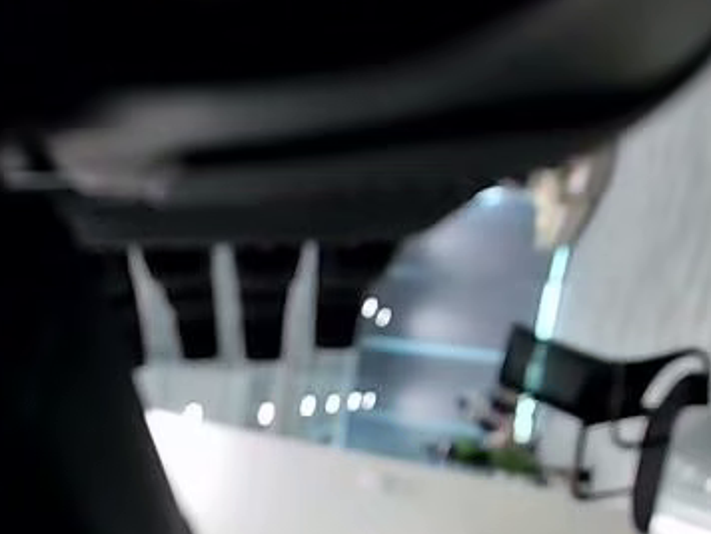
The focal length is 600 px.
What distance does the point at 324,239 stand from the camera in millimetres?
75

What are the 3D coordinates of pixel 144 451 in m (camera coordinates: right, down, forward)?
(-0.024, 0.021, 0.064)

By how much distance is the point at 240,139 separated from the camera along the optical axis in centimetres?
5.2

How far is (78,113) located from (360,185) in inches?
1.07

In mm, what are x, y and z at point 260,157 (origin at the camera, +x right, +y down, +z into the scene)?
(-8, -9, 54)

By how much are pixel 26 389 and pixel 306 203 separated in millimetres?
34

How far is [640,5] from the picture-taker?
5.6 centimetres

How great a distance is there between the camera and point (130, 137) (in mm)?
50

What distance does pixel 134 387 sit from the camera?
0.212 feet

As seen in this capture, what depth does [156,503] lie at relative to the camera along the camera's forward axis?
0.212 ft

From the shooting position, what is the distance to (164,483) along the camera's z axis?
0.068 metres

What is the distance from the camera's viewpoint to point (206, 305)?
13.2 cm

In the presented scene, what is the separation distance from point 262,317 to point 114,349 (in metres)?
0.076

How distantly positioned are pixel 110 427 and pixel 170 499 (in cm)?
1.6

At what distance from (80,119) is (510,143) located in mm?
38

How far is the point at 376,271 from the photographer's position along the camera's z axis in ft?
0.464

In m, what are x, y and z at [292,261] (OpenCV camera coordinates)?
(-0.013, -0.001, 0.123)
